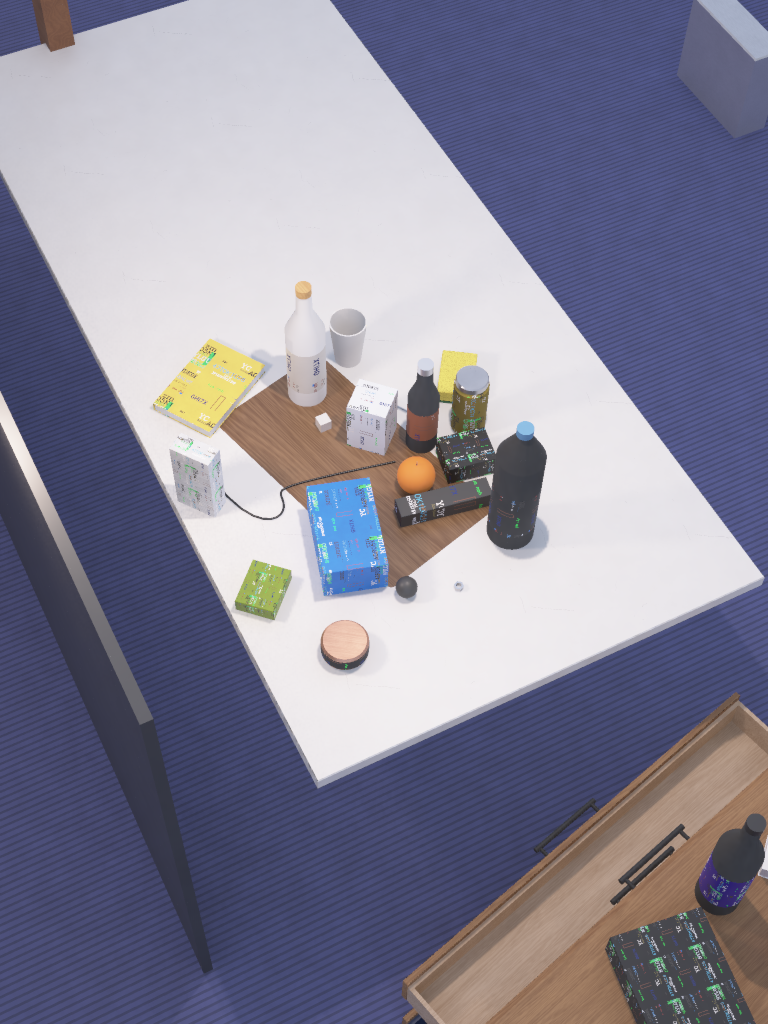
Please report the distance between the lens and the box at 347,536. [m] Round it.

The depth is 2.7 m.

How far off is the ball at 406,587 from whoever took this picture? [m] Round it.

2.7 m from the camera.

What is the distance between the camera and the point at 516,529? [m] Round it.

Roughly 2.8 m from the viewpoint.

